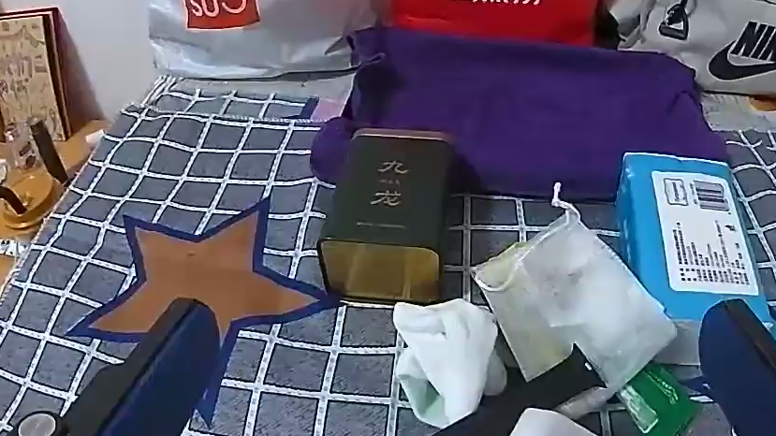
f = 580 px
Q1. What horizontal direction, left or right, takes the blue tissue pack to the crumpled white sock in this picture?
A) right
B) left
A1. B) left

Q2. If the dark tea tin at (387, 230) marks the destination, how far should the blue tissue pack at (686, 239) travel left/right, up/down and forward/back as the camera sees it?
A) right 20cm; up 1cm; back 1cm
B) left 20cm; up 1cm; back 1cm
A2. B) left 20cm; up 1cm; back 1cm

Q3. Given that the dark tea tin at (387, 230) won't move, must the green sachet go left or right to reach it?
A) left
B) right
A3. A) left

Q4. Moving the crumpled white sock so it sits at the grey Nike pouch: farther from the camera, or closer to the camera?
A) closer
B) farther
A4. B) farther

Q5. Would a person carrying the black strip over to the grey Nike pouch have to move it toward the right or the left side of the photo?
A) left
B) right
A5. B) right

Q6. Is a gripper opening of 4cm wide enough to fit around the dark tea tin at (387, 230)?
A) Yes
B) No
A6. B) No

